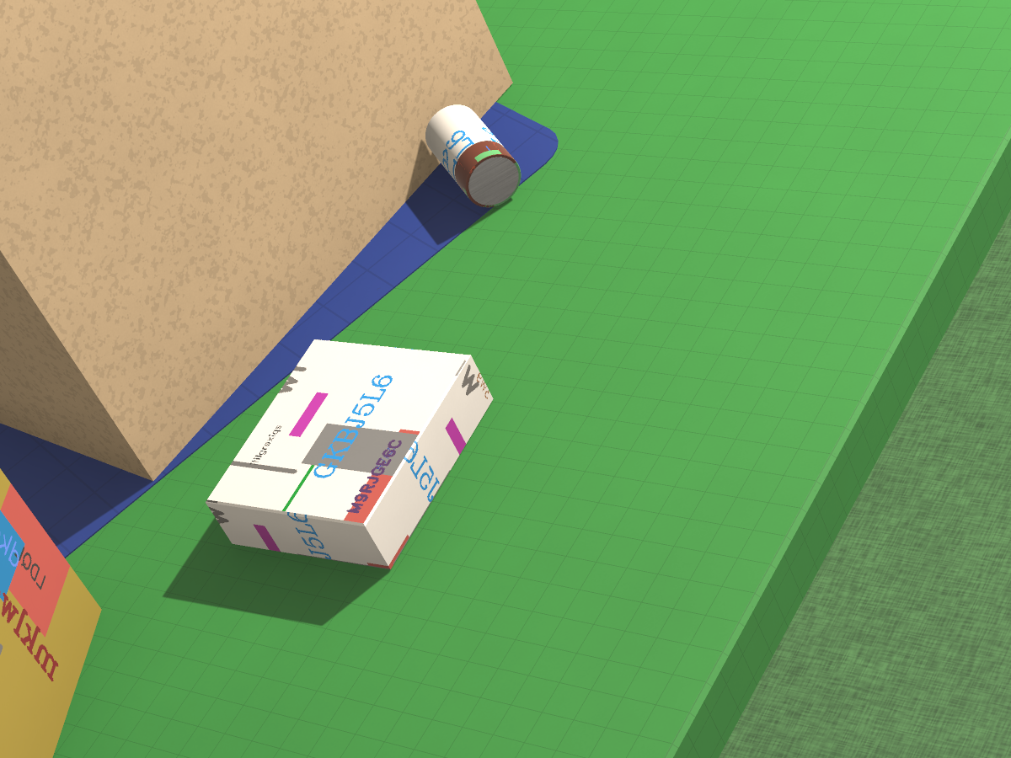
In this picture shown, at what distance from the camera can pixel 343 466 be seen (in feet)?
3.114

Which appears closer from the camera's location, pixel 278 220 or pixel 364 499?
pixel 364 499

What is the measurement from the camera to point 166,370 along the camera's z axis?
40.09 inches

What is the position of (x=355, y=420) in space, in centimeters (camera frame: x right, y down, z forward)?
(-5.9, 1.6, 96.6)

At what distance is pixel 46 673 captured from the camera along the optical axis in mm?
935

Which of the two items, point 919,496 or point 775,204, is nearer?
point 775,204

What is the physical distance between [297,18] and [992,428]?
0.995 m

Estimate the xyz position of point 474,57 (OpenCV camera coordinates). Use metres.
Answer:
(-0.014, -0.146, 1.116)

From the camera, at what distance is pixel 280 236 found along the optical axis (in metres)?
1.050

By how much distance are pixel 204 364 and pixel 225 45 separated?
0.134m

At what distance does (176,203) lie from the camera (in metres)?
1.002

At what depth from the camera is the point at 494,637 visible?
894 mm

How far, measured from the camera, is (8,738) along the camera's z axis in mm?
904

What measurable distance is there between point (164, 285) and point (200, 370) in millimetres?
45

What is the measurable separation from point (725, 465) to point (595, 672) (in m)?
0.100

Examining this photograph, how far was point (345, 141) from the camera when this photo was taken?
106.6 centimetres

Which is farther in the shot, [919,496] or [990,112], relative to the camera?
[919,496]

